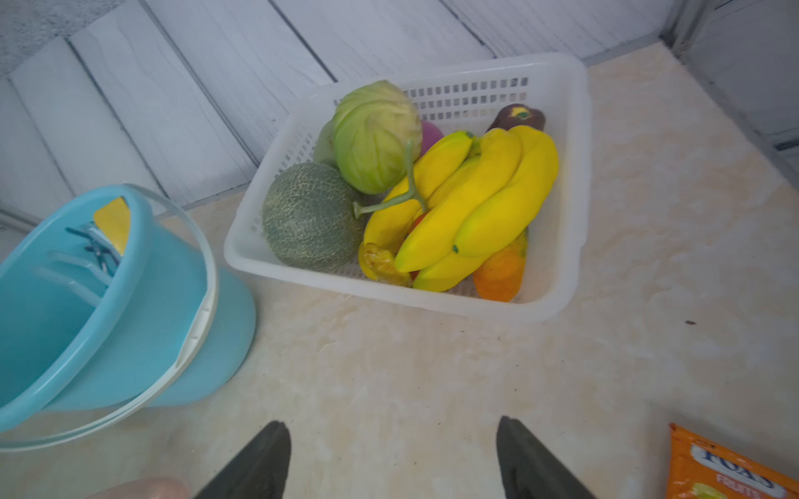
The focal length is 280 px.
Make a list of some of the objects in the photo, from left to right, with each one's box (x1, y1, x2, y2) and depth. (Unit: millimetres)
yellow sponge: [94, 197, 131, 256], 278 mm
white plastic basket: [224, 54, 591, 321], 328 mm
green melon: [262, 163, 365, 272], 277 mm
green cabbage: [333, 80, 422, 194], 256 mm
yellow banana bunch: [359, 131, 475, 284], 295 mm
yellow banana bunch: [395, 128, 522, 272], 222 mm
yellow banana bunch: [454, 126, 558, 257], 209 mm

